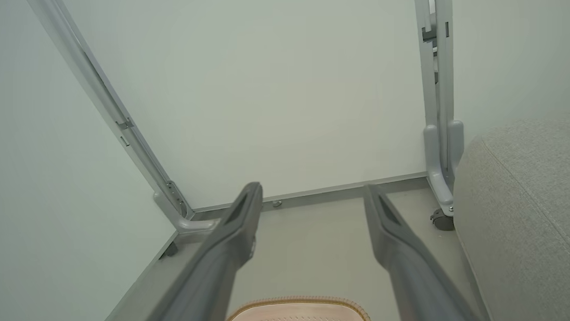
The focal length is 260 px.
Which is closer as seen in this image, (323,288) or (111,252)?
(323,288)

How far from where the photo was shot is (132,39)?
2.581ft

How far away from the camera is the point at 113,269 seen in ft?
2.452

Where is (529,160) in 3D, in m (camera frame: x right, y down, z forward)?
(0.338, -0.001, 0.322)

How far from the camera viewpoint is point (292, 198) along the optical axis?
105.9 centimetres

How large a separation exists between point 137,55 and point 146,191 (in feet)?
1.429

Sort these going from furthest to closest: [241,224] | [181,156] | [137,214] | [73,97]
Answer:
[181,156] > [137,214] > [73,97] > [241,224]

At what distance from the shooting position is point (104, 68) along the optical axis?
33.76 inches

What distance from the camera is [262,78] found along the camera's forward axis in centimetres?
76.8

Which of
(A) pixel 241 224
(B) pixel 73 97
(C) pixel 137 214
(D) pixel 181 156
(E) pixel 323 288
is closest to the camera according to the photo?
(A) pixel 241 224

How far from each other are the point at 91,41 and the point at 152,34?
0.220m

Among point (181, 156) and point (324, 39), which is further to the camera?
point (181, 156)

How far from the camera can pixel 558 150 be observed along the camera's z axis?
30.4cm

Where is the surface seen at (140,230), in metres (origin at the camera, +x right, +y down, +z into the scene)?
(-0.469, 0.227, 0.847)

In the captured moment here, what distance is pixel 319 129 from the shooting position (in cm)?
80.6

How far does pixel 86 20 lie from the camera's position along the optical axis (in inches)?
30.78

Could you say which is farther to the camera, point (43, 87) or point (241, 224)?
point (43, 87)

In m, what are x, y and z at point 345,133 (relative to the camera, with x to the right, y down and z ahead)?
(0.189, -0.084, 0.793)

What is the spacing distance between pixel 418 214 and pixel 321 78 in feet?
1.634

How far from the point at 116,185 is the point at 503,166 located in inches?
37.71

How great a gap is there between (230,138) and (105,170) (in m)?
0.380

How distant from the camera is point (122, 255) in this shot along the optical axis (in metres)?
0.779

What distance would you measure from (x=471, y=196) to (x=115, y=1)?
3.267ft
